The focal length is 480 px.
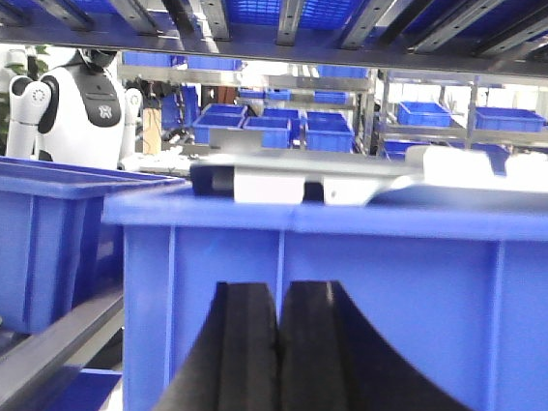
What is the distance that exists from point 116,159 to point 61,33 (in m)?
0.88

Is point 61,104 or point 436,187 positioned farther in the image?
point 61,104

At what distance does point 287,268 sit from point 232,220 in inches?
1.82

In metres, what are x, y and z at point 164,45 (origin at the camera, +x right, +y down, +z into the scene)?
(-0.248, -0.363, 1.075)

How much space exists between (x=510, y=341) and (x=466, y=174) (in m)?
0.11

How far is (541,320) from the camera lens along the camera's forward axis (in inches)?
11.90

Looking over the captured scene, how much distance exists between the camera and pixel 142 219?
0.933ft

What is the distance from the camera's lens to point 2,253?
0.51 m

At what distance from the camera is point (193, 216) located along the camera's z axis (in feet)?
0.94

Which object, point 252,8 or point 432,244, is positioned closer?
point 432,244

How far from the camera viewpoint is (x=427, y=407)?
7.3 centimetres

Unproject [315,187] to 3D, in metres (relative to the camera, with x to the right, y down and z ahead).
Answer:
(0.026, -0.012, 0.302)

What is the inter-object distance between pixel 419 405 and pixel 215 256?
0.762ft

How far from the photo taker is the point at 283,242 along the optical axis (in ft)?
0.96

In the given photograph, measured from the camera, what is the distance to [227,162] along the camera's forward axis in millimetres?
321

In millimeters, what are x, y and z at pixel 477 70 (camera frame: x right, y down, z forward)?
(412, -274, 965)

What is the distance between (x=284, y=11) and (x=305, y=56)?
13.0 centimetres

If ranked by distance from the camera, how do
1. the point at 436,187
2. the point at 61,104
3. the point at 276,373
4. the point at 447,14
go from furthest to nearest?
the point at 61,104, the point at 447,14, the point at 436,187, the point at 276,373

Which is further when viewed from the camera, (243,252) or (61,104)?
(61,104)

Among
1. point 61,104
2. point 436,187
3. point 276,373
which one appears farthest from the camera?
point 61,104

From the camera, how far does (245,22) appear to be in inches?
37.29

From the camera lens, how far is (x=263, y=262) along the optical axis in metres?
0.30
